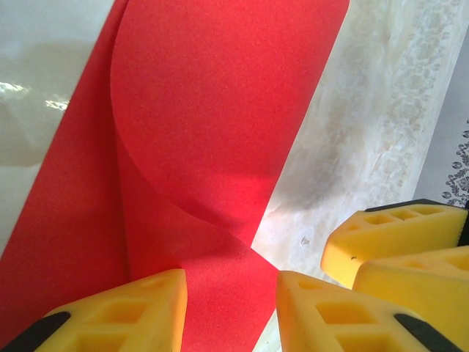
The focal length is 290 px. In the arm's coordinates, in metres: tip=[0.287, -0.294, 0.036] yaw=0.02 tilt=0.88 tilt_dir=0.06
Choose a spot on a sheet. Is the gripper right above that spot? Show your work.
Sheet: pixel (220, 110)
Where the gripper would land: (195, 260)
Error right in the picture ≈ 0.018 m
Error up in the picture ≈ 0.051 m
Picture right, in the arm's axes = (cos(yaw), sin(yaw)) = (cos(0.02), sin(0.02)) = (1.000, 0.020)
Picture up, in the arm's axes = (-sin(yaw), cos(yaw)) = (-0.020, 1.000)
Move = error right × picture right + error up × picture up = 0.018 × (1.000, 0.020) + 0.051 × (-0.020, 1.000) = (0.017, 0.051) m
Target = tip + move = (0.287, -0.294) + (0.017, 0.051) = (0.304, -0.243) m
Distance to move = √(0.017² + 0.051²) = 0.054 m
Lined up (within 0.02 m)? 0.054 ≥ 0.02, so no
